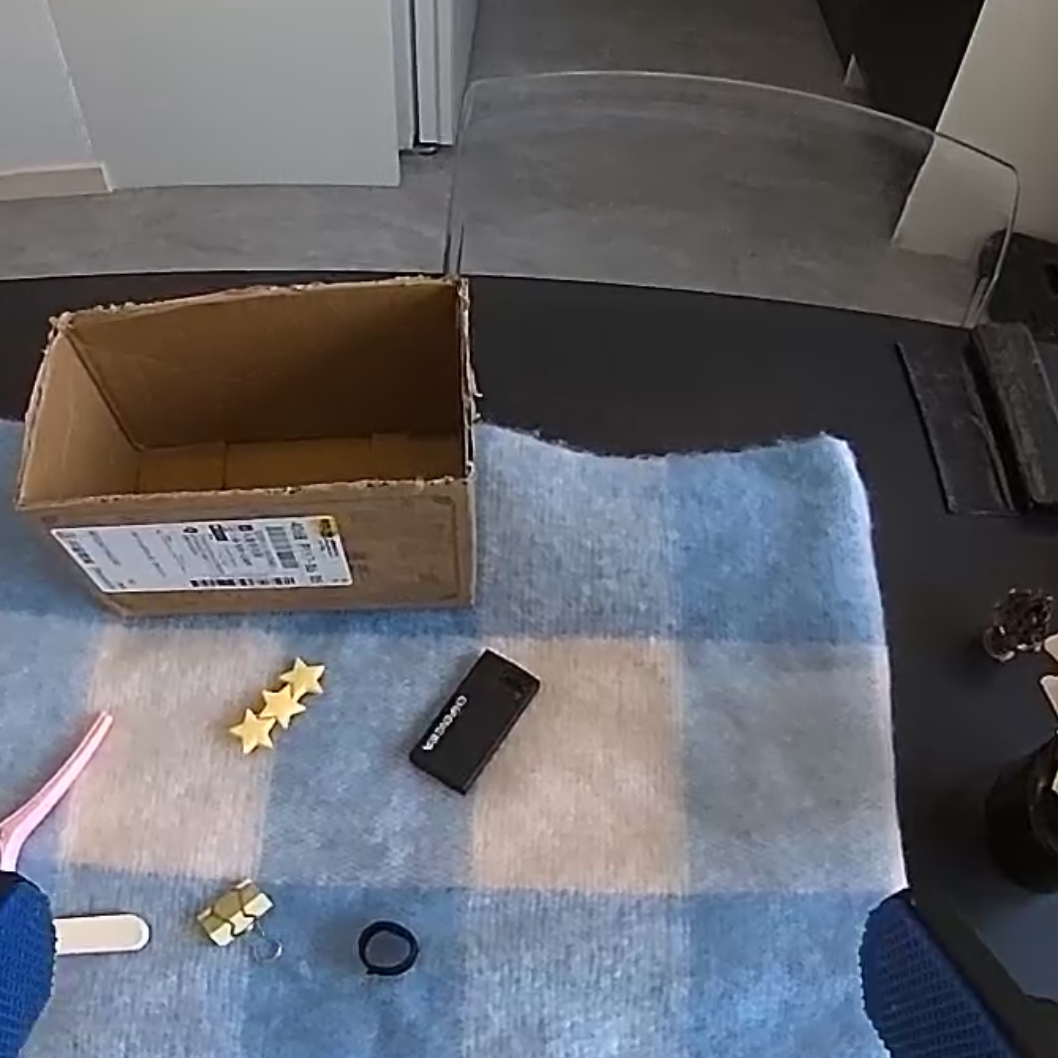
[request] Suppose the image is mirrored so that its left and right trade places. Is the cardboard box located at (242, 448) then on the left or right side?
[reply] right
[request] Which side edge, left or right, could the cardboard box located at (242, 448) reach only after the longer sideways trip?
[reply] right
